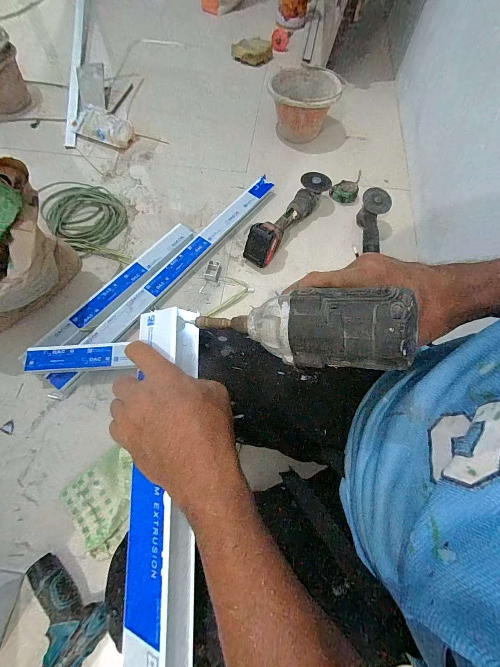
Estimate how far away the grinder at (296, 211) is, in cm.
94.0
